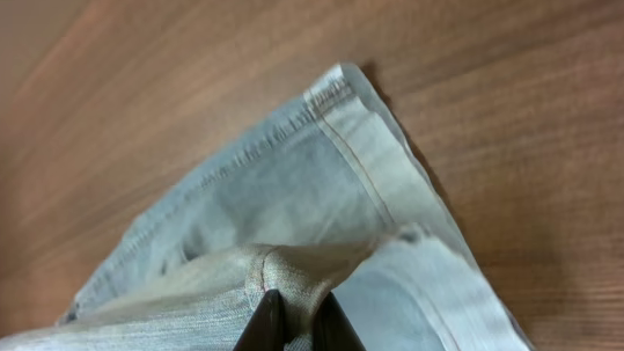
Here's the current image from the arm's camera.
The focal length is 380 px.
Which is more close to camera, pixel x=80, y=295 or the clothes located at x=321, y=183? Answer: the clothes located at x=321, y=183
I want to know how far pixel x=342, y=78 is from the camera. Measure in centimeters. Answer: 22.7 cm
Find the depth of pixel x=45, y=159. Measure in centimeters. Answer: 50.8 cm
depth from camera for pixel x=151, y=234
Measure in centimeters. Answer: 36.0 cm
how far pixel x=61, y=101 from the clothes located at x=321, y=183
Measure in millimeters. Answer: 402 mm
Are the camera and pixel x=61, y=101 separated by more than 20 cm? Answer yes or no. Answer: yes
